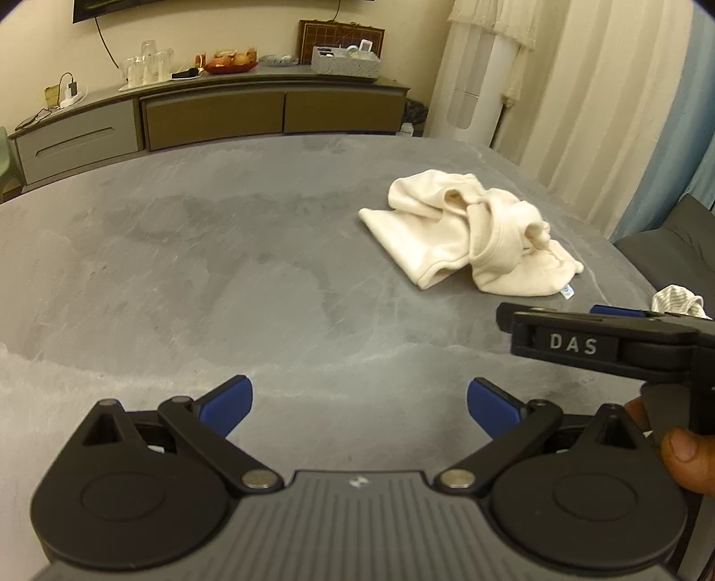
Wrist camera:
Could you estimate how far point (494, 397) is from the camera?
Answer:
109 millimetres
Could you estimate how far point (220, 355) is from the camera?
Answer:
202 millimetres
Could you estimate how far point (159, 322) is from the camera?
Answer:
210 millimetres
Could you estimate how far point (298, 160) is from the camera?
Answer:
412 millimetres
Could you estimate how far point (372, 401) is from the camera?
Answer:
200 millimetres
